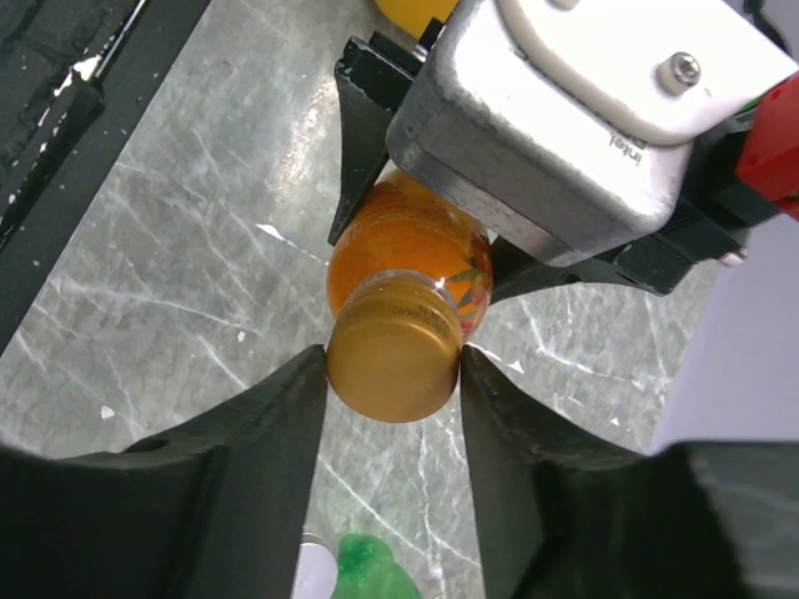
If the gripper always grabs whichever remaining object is closest to the camera, would it grab the green bottle located at (370, 574) later than the cap located at (397, 337)?

Yes

Suppose a depth-based mist overlay is applied to the picture. Which of the green bottle located at (370, 574) or the cap located at (397, 337) would be hidden more by the mist?

The green bottle

